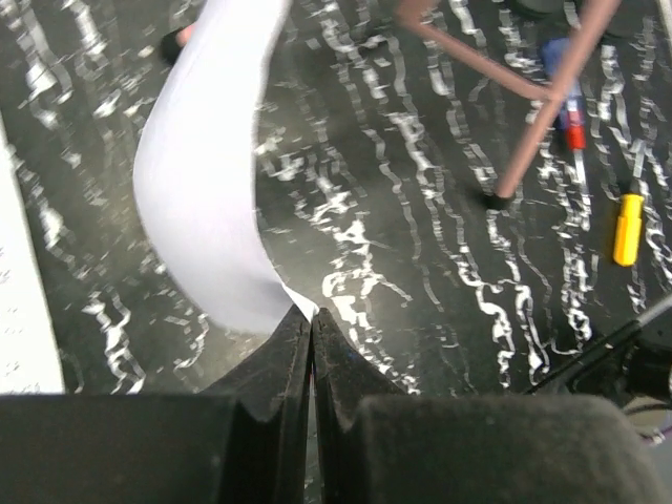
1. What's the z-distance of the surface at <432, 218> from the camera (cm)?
45.5 centimetres, roughly.
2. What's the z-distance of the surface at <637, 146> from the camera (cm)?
56.1 centimetres, roughly.
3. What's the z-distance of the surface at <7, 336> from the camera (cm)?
31.7 centimetres, roughly.
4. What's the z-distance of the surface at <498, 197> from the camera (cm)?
46.5 centimetres, roughly.
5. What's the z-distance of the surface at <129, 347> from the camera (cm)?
35.3 centimetres, roughly.
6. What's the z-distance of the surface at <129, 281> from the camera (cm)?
35.2 centimetres, roughly.
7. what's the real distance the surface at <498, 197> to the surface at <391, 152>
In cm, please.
Around 12.1 centimetres.
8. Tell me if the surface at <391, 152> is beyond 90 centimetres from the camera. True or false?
false
